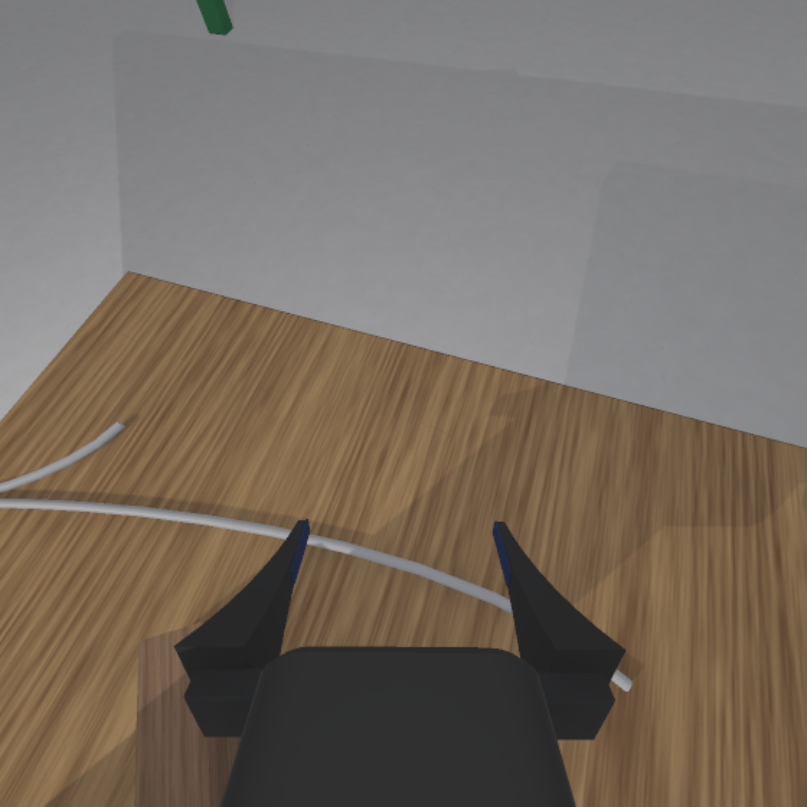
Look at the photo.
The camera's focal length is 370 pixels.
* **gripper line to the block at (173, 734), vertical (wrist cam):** down: 5.3 centimeters
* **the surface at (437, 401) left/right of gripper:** right
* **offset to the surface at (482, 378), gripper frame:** right: 4.2 centimeters; up: 1.5 centimeters; forward: 8.9 centimeters
